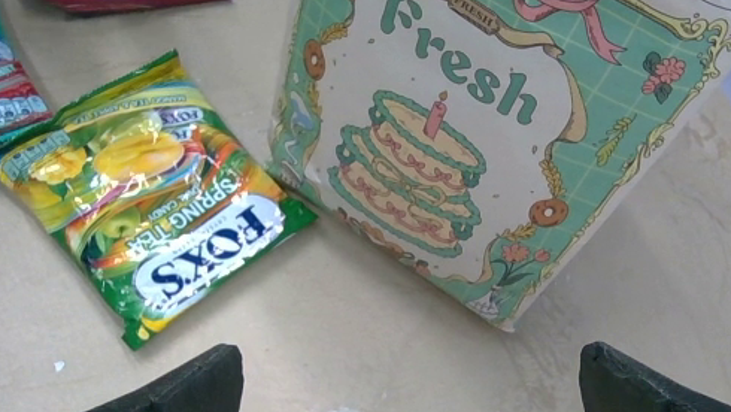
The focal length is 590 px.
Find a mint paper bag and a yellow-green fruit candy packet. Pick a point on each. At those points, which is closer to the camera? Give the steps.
Mint paper bag: pixel (485, 84), depth ≈ 26.9 cm
Yellow-green fruit candy packet: pixel (137, 176), depth ≈ 35.3 cm
Depths: 26.9 < 35.3
Closer: mint paper bag
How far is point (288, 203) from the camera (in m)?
0.38
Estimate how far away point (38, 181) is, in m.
0.34
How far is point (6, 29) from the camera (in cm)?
39.1
